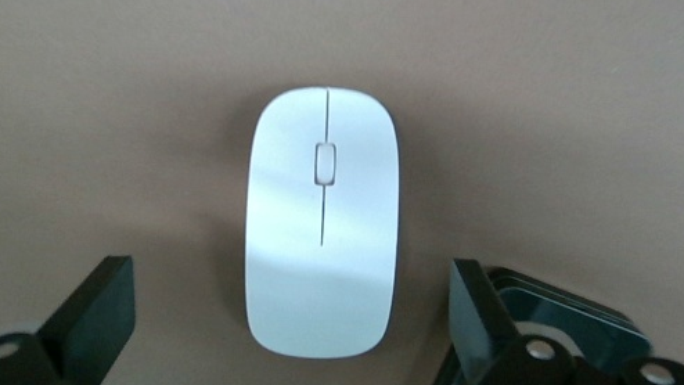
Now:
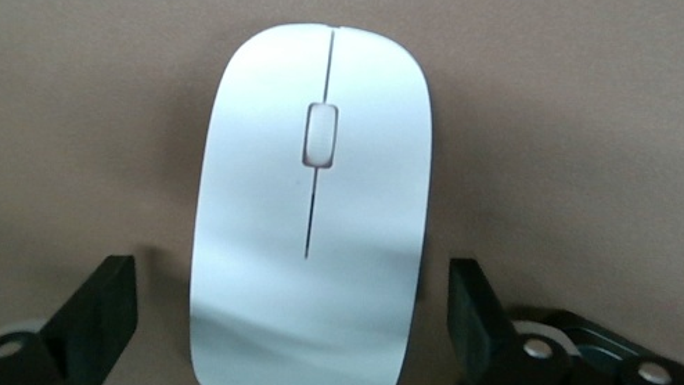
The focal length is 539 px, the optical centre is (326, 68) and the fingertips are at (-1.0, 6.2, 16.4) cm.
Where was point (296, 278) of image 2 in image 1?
[315, 259]
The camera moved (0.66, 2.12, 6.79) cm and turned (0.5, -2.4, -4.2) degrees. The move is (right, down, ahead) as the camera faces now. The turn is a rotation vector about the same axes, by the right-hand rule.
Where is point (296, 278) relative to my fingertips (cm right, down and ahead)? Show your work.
Same point in image 1: (315, 259)
Lens distortion: small
Without the rotation = (315, 259) rotated by (-0.5, 2.4, 4.2) degrees = (323, 264)
Disparity in x = 323 - 296 = 27 px
Pixels from centre = 323 - 326 = -3 px
Depth = (focal length * move right - pixels from centre * move ahead) / disparity = (539 * 0.66 - (-3) * 6.79) / 27 = (355.74 - (-20.37)) / 27 = 376.11 / 27 = 13.9 cm
Right of the camera = (x - centre x) * depth / focal length = (296 - 326) * 13.9 / 539 = -0.8 cm
Down from the camera = (y - centre y) * depth / focal length = (278 - 68) * 13.9 / 539 = 5.4 cm
From the fingertips = (right, down, depth) - fingertips = (-0.8, 5.4, 13.9) - (-1.0, 6.2, 16.4) = (0.2, -0.8, -2.5) cm
Between the fingers? yes
